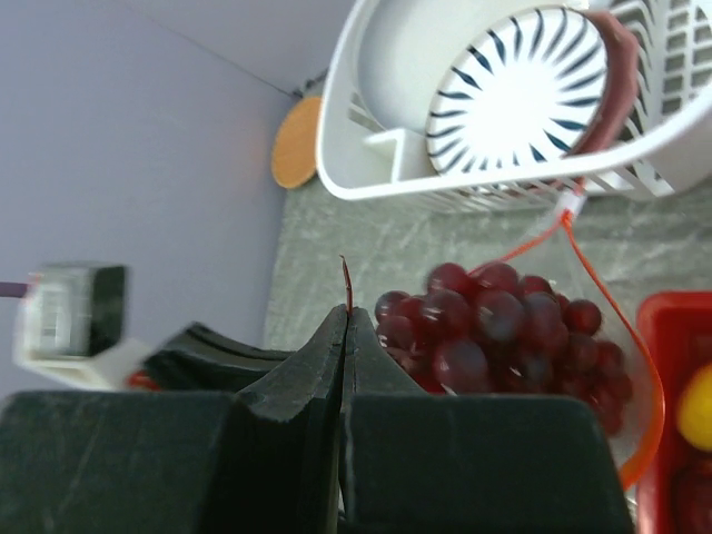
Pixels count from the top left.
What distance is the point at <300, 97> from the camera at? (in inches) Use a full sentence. From where the picture was taken, the point at <300, 97> is about 36.2 in away.
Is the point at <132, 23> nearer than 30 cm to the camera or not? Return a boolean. False
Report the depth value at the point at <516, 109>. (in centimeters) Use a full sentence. From the lens, the point at <516, 109> is about 45.1 cm away.
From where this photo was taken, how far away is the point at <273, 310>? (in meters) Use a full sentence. The estimated depth of the point at <273, 310> from the camera is 0.804 m.
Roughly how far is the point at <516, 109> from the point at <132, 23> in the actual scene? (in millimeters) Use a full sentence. As the crow flies, the point at <516, 109> to the point at <132, 23> is 655 mm.
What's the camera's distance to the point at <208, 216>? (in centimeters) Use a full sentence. The estimated depth of the point at <208, 216> from the camera is 78.9 cm.
